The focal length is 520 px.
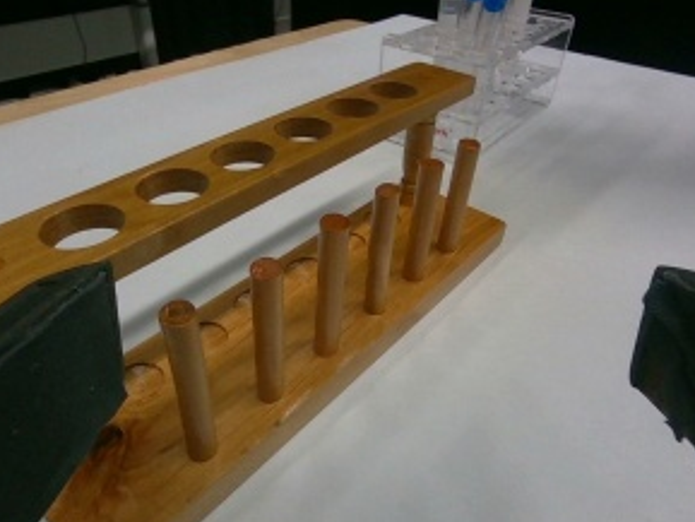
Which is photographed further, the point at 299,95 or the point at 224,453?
the point at 299,95

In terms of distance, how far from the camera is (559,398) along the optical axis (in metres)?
0.209

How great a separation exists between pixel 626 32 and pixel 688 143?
65.9 cm

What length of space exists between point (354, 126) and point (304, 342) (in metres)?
0.086

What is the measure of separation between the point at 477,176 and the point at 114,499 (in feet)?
0.943

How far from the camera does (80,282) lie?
7.3 centimetres

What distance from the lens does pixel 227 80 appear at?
48.7 centimetres

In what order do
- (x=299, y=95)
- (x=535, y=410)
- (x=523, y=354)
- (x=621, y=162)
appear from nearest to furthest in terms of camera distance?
(x=535, y=410)
(x=523, y=354)
(x=621, y=162)
(x=299, y=95)

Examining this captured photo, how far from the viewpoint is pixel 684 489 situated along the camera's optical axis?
0.181m

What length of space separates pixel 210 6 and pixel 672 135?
7.688ft

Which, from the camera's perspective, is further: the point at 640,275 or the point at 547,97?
the point at 547,97

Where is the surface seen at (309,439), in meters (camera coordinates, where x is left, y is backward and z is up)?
(0.014, -0.189, -0.065)

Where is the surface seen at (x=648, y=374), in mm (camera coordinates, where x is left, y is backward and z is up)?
(-49, -87, -19)

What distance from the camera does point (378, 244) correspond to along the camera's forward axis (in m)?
0.198

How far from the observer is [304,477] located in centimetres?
17.7

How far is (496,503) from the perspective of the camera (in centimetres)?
17.3

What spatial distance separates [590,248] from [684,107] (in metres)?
0.273

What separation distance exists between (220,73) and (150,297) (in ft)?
1.072

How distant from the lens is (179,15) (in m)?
2.242

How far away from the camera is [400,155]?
37.6 centimetres

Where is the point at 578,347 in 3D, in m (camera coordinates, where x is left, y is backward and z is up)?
(-0.101, -0.232, -0.038)

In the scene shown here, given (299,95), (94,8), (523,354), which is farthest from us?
(94,8)

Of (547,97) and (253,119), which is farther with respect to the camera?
(547,97)
